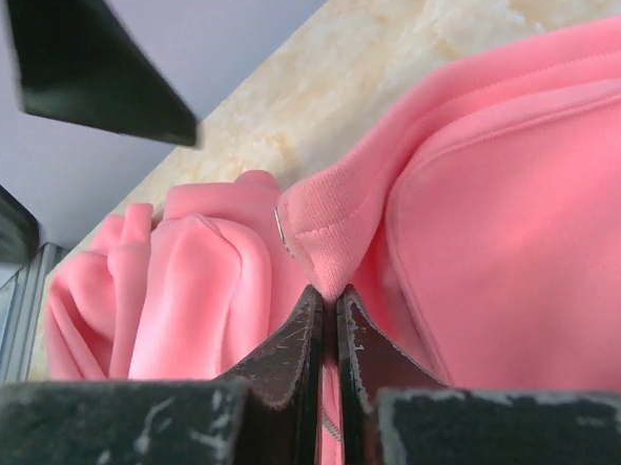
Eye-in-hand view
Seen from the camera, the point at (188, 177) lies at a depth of 463 mm.
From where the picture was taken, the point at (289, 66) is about 434 mm away.
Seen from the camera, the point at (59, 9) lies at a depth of 169 mm.
